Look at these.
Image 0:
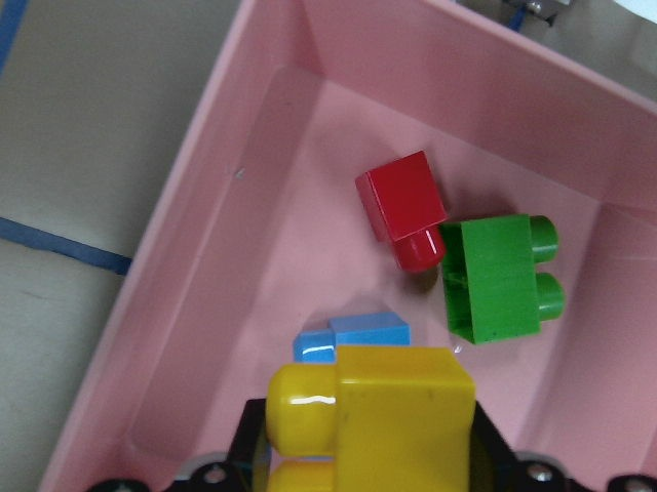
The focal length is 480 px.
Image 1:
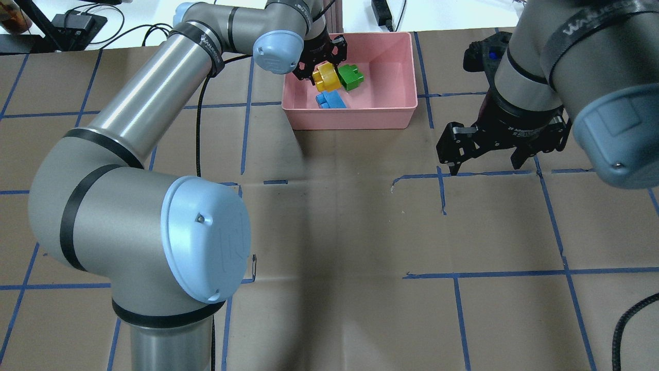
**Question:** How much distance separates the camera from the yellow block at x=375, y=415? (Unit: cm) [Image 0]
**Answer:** Around 12.6 centimetres

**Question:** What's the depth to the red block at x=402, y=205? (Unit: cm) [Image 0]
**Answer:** Around 23.4 centimetres

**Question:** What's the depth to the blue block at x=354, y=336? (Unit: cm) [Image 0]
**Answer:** Around 23.5 centimetres

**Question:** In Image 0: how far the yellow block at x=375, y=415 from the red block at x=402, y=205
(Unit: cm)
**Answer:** Around 12.8 centimetres

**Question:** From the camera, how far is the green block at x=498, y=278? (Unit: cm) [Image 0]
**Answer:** Around 24.0 centimetres

